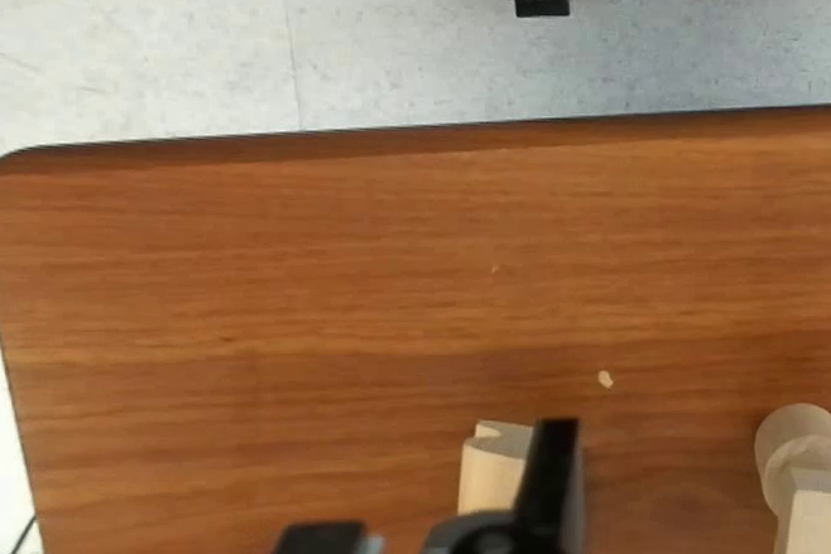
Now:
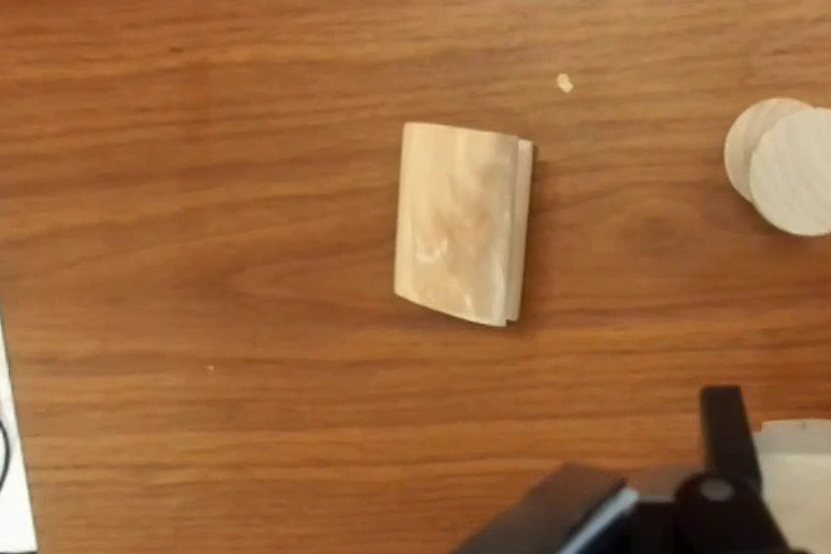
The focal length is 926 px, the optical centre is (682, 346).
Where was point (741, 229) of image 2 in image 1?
[766, 510]
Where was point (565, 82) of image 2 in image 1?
[606, 379]
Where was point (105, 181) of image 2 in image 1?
[156, 456]
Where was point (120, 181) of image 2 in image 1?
[171, 456]
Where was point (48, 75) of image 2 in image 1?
[95, 358]
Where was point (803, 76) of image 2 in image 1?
[826, 381]
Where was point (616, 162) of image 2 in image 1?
[652, 449]
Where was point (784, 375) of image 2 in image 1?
out of view
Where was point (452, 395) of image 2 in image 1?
out of view
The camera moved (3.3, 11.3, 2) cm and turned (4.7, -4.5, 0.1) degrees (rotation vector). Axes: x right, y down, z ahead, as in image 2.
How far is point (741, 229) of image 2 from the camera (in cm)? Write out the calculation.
Match in image 1: (766, 510)
Lens distortion: small
With the camera's turn undone = (766, 510) rotated by (-4.7, 4.5, -0.1) degrees = (843, 592)
Disparity in y = 592 − 229 = 363 px
Pixels from centre = 592 − 346 = 246 px
Depth = (focal length × move down − pixels from centre × move ahead) ÷ disparity = (926 × 11.3 − 246 × 2) ÷ 363 = (10463.8 − 492) ÷ 363 = 9971.8 ÷ 363 = 27.5 cm
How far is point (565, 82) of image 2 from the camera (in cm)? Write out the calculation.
Match in image 1: (606, 379)
Lens distortion: small
With the camera's turn undone = (606, 379) rotated by (-4.7, 4.5, -0.1) degrees = (679, 455)
Disparity in y = 455 − 82 = 373 px
Pixels from centre = 455 − 346 = 109 px
Depth = (focal length × move down − pixels from centre × move ahead) ÷ disparity = (926 × 11.3 − 109 × 2) ÷ 373 = (10463.8 − 218) ÷ 373 = 10245.8 ÷ 373 = 27.5 cm
